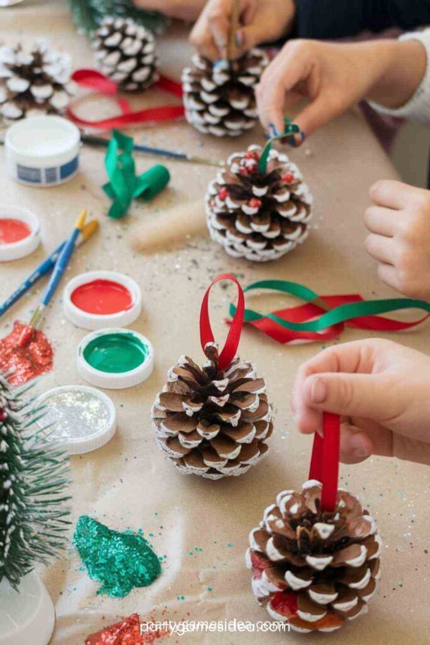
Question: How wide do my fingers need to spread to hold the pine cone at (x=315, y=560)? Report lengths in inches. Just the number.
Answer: 2.5

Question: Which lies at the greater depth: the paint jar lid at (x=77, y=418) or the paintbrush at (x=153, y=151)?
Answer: paintbrush

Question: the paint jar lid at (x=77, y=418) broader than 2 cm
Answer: Yes

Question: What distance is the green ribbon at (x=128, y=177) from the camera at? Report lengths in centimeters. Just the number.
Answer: 78.5

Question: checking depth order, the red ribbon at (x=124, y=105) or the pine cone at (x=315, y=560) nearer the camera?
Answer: pine cone

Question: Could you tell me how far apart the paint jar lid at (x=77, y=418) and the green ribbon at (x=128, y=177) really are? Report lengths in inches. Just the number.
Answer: 8.2

